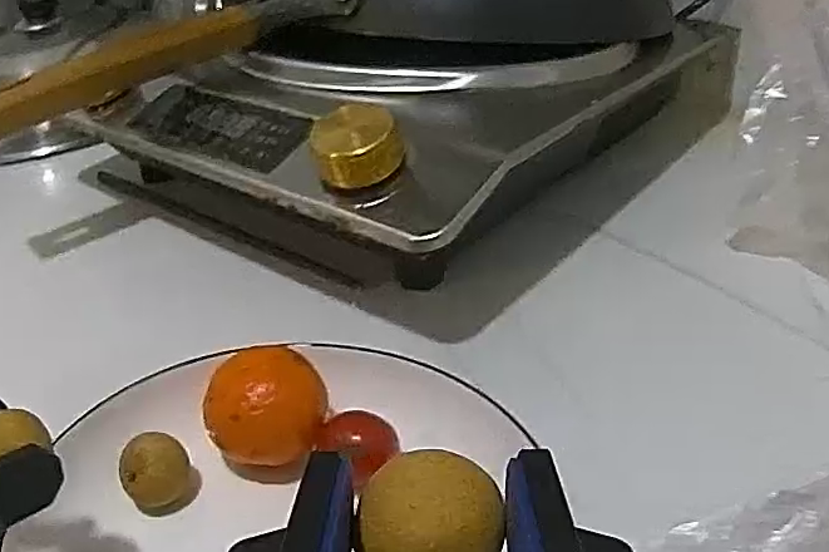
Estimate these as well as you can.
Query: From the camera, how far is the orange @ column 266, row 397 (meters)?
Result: 0.253m
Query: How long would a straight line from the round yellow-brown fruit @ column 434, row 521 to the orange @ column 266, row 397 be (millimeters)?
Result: 153mm
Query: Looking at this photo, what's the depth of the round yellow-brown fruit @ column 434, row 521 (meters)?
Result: 0.111m
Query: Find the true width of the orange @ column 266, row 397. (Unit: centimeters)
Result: 4.3cm
